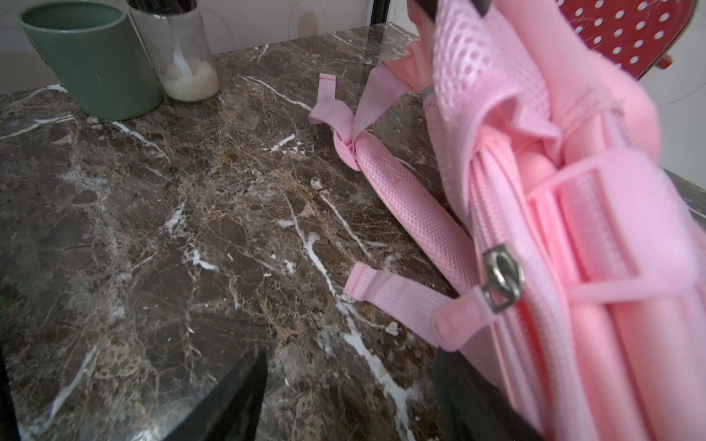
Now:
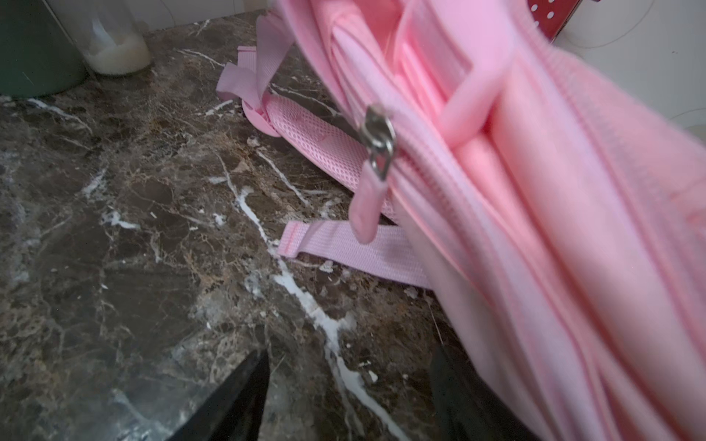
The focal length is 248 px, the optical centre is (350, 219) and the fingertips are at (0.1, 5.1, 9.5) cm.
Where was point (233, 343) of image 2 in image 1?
[310, 403]
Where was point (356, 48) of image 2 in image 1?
[503, 181]
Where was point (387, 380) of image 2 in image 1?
out of view
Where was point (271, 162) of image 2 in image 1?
[334, 208]
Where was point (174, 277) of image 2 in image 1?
[252, 326]
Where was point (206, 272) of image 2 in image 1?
[281, 324]
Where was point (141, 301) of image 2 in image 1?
[224, 350]
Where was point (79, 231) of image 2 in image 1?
[165, 268]
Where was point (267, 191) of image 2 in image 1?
[332, 239]
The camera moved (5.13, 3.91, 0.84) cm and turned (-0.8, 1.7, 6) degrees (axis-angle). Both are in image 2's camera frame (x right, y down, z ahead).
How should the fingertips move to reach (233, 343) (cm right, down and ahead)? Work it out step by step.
In image 1: (310, 403)
Lens distortion: small
With the camera's turn undone = (310, 403) rotated by (0.8, -1.7, -6) degrees = (322, 402)
Parallax in x = 322 - 233 = 89 px
Pixels from centre = 322 - 350 = -28 px
Depth = (focal length * move right - pixels from centre * move ahead) / parallax = (248 * 5.13 - (-28) * 0.84) / 89 = (1272.24 - (-23.52)) / 89 = 1295.76 / 89 = 14.6 cm
Right of the camera ≈ -6.9 cm
Down from the camera ≈ 6.7 cm
Offset = (right, down, depth) - fingertips = (-6.9, 6.7, 14.6) - (0.1, 5.1, 9.5) = (-7.0, 1.6, 5.1) cm
Is that point where the fingertips would close? no
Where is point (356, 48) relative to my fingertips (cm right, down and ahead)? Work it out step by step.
In image 1: (503, 181)
Lens distortion: small
With the camera's turn undone = (503, 181) rotated by (0.8, -1.7, -6) degrees = (489, 163)
Parallax in x = 489 - 356 = 133 px
Pixels from centre = 489 - 350 = 139 px
Depth = (focal length * move right - pixels from centre * move ahead) / parallax = (248 * 5.13 - 139 * 0.84) / 133 = (1272.24 - 116.76) / 133 = 1155.48 / 133 = 8.7 cm
Right of the camera ≈ 0.2 cm
Down from the camera ≈ -5.6 cm
Offset = (right, down, depth) - fingertips = (0.2, -5.6, 8.7) - (0.1, 5.1, 9.5) = (0.1, -10.7, -0.8) cm
Is that point where the fingertips would close? no
